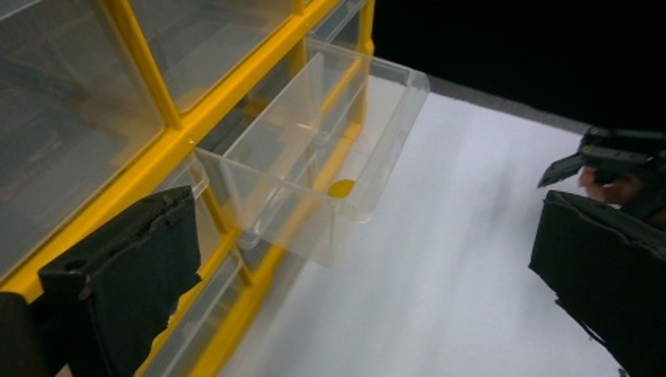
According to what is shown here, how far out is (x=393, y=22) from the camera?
128.5 centimetres

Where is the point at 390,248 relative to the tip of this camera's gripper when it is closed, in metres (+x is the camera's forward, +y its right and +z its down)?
(0.250, 0.051, 0.057)

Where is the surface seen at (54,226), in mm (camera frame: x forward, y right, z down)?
(123, -101, 14)

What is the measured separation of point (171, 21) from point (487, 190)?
0.376 meters

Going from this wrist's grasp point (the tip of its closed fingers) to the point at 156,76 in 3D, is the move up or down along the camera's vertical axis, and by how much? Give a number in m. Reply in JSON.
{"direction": "up", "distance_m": 0.055}

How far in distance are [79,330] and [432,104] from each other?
509 mm

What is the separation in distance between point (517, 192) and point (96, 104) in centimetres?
42.2

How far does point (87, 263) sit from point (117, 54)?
0.105 meters

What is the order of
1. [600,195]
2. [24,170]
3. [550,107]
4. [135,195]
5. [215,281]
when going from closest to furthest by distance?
[24,170] < [135,195] < [215,281] < [600,195] < [550,107]

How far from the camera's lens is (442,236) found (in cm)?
37.4

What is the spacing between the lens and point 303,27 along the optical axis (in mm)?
231

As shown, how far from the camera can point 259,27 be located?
0.198m

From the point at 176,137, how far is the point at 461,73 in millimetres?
1368

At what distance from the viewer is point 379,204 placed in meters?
0.397

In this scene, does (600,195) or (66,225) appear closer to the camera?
(66,225)

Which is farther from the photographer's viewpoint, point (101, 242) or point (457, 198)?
point (457, 198)

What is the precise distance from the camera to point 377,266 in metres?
0.352

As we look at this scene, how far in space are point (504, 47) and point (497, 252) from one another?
1.073 meters

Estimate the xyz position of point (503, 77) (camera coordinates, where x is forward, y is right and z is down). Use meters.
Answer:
(1.262, 0.634, -0.414)

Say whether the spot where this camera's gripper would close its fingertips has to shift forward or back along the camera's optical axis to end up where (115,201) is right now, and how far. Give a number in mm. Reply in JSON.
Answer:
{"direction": "forward", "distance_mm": 22}

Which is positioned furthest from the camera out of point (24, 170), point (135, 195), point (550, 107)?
point (550, 107)

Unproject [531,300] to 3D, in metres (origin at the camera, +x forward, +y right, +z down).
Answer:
(0.332, 0.194, 0.110)

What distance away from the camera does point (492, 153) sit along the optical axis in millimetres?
448

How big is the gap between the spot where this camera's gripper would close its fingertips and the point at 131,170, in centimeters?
10.1

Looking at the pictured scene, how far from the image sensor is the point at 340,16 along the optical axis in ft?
0.869

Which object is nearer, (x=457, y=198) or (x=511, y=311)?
(x=511, y=311)

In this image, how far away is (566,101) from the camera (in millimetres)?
1228
